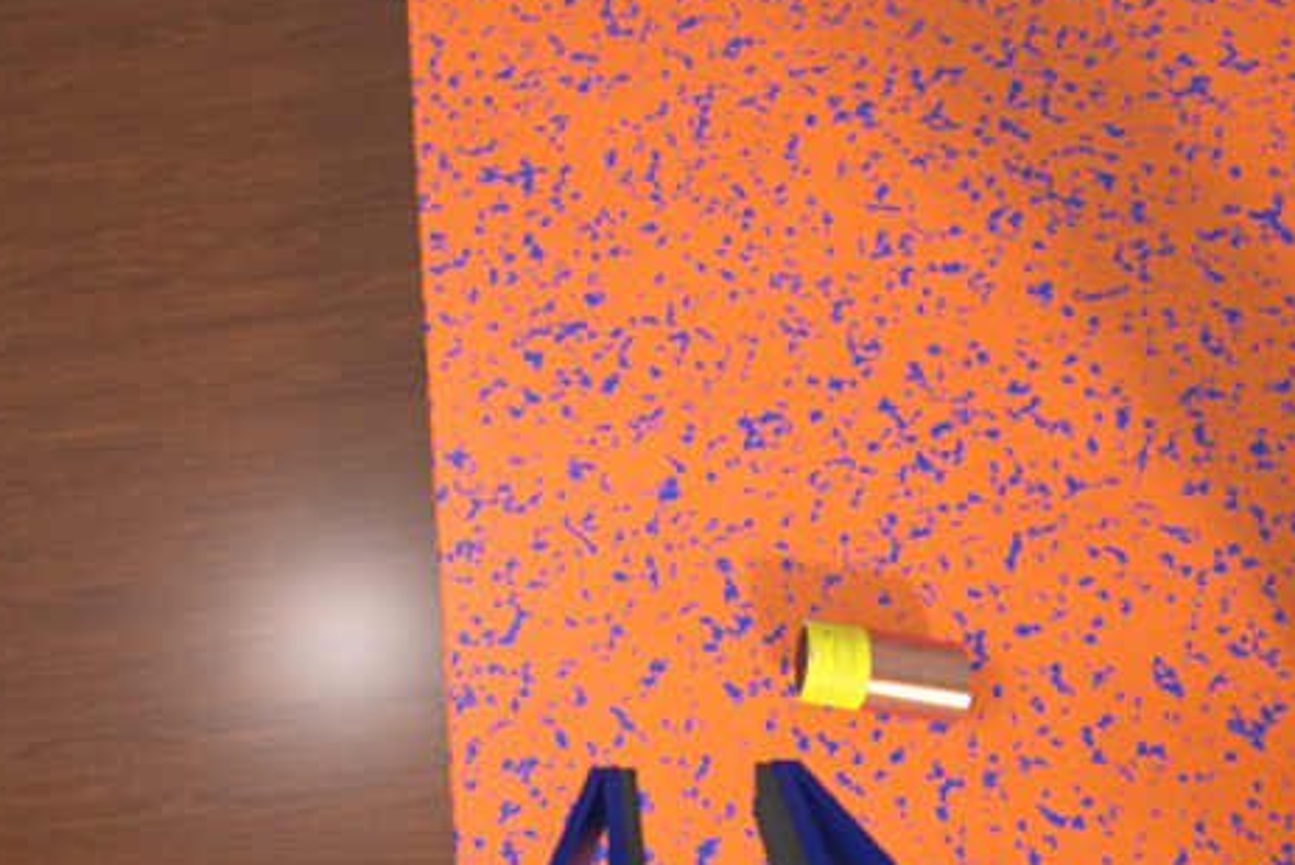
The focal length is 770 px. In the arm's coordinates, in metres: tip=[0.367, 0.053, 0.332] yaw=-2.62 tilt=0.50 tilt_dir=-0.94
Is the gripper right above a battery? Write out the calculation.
Battery: pixel (882, 673)
Where the gripper would land: (662, 692)
Error right in the picture ≈ 0.085 m
Error up in the picture ≈ 0.005 m
Picture right, in the arm's axes = (cos(yaw), sin(yaw)) = (cos(-2.62), sin(-2.62)) = (-0.867, -0.498)
Picture up, in the arm's axes = (-sin(yaw), cos(yaw)) = (0.498, -0.867)
Move = error right × picture right + error up × picture up = 0.085 × (-0.867, -0.498) + 0.005 × (0.498, -0.867) = (-0.071, -0.047) m
Goal = tip + move = (0.367, 0.053) + (-0.071, -0.047) = (0.296, 0.006) m
Length of the move = √((-0.071)² + (-0.047)²) = 0.085 m
Lined up (within 0.02 m)? 0.085 ≥ 0.02, so no
